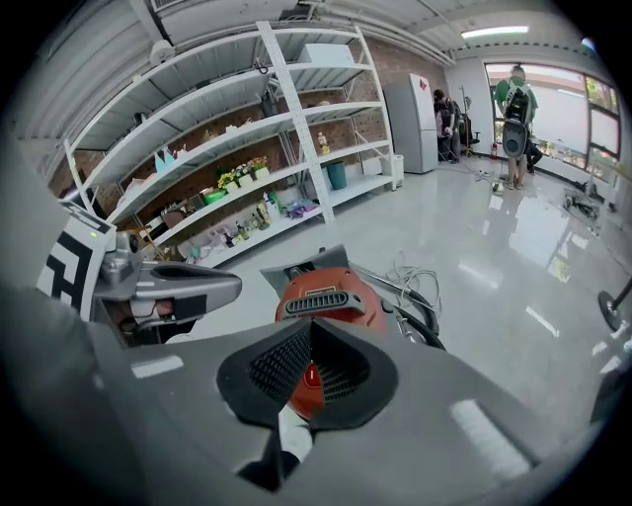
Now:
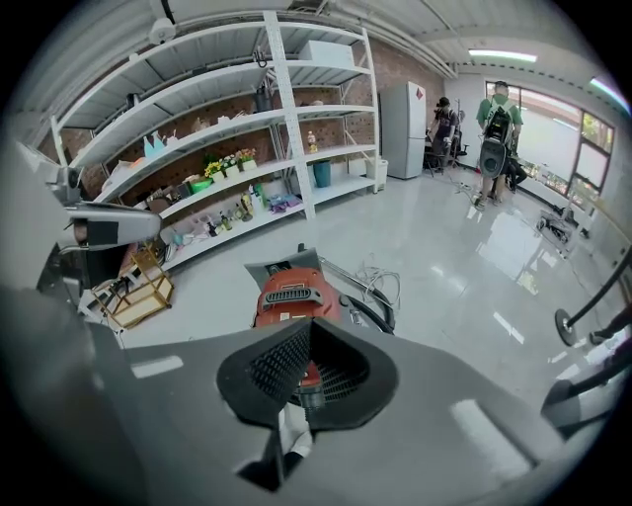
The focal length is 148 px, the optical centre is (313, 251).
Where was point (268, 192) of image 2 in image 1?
[283, 199]
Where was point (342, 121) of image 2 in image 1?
[350, 121]
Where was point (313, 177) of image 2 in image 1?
[328, 179]
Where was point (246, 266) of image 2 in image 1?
[262, 271]
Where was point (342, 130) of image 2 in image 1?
[351, 131]
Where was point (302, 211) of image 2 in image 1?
[320, 215]
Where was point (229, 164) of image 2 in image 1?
[242, 173]
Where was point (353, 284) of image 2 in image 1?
[384, 286]
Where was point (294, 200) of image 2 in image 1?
[311, 204]
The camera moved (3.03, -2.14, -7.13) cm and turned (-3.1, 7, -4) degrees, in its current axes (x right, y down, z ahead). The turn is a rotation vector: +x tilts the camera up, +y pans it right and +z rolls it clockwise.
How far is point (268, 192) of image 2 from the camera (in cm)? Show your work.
Same point in image 1: (283, 199)
Lens distortion: small
With the camera's turn undone = (283, 199) rotated by (3.1, -7, 4) degrees = (267, 185)
Parallax in y = 185 − 192 = -7 px, too small to triangulate
Estimated depth ≈ 165.3 cm
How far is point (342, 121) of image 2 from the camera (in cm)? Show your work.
Same point in image 1: (350, 121)
Lens distortion: too large to triangulate
Estimated depth ≈ 155.2 cm
